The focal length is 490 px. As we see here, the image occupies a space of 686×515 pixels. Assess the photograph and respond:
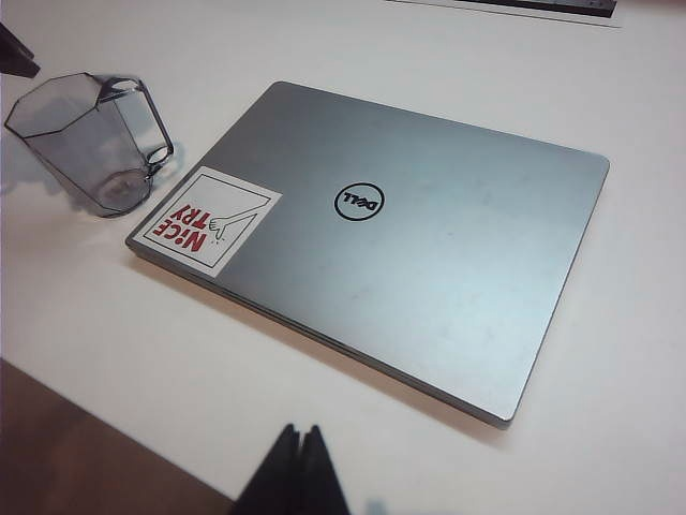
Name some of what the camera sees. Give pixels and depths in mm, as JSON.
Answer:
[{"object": "white-and-red sticker", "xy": [205, 223], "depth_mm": 401}]

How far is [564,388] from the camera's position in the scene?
0.302 metres

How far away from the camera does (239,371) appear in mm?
341

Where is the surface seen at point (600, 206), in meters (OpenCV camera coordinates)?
(0.194, -0.038, 0.378)

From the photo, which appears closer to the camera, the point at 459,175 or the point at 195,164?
the point at 459,175

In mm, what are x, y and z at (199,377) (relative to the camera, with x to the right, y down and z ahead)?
(-105, 85, 343)

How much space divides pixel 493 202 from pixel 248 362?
0.710ft

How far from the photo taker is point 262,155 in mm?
440

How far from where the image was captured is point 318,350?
341 mm

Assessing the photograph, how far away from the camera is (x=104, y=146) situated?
40.0cm

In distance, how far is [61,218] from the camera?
46.1 cm

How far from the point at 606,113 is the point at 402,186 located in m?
0.203

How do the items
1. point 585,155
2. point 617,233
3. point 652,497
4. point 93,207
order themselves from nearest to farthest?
1. point 652,497
2. point 617,233
3. point 585,155
4. point 93,207

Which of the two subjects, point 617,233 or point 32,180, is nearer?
point 617,233

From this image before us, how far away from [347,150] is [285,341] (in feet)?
0.583

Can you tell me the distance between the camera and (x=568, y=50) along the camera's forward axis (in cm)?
49.5

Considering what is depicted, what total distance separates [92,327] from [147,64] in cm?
36.5

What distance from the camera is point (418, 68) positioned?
51.5 cm
